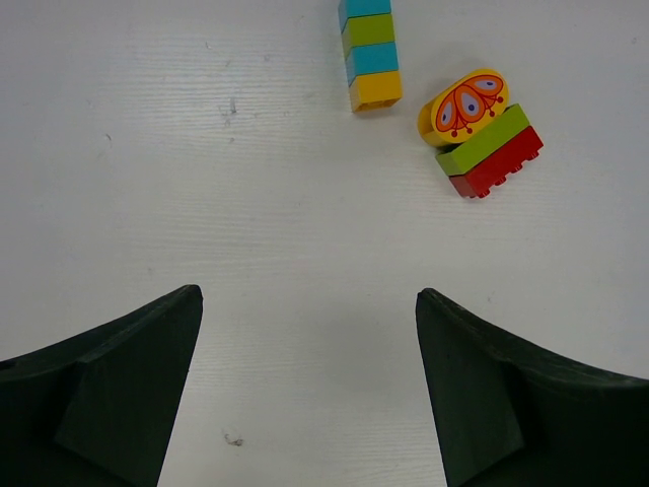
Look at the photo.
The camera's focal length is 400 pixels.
How far to the side of the end effector does the lime green curved brick near (462, 157) lie in inches? Number only. Use signs: + is right.
Answer: 4.3
how far ahead of the gripper tips is the lime green curved brick near (462, 157) along its axis
Use inches. Number only.
Answer: 6.1
